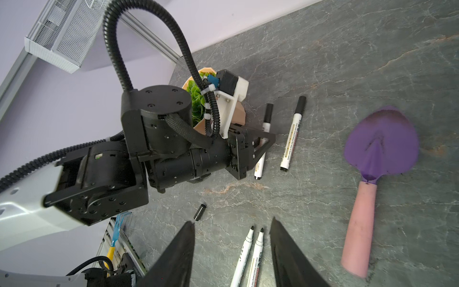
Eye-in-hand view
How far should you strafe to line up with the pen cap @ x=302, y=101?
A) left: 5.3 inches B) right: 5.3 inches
B) right: 5.3 inches

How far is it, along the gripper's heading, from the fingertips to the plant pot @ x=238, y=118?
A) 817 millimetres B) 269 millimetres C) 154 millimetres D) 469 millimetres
B) 269 millimetres

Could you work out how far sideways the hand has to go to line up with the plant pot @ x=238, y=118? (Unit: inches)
Right: 0.7 inches.

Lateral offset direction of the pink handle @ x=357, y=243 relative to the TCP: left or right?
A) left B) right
B) right

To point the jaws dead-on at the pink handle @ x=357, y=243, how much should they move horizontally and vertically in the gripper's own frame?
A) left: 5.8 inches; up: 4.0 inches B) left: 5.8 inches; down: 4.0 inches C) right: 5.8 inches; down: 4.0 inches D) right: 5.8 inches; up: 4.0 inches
C) right: 5.8 inches; down: 4.0 inches

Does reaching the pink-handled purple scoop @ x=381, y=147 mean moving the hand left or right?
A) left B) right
B) right

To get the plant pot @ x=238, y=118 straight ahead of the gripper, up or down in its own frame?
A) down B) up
A) down

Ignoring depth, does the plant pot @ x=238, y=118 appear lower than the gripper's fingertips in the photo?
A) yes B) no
B) no

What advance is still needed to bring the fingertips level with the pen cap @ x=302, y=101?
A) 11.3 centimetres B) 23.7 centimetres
B) 23.7 centimetres

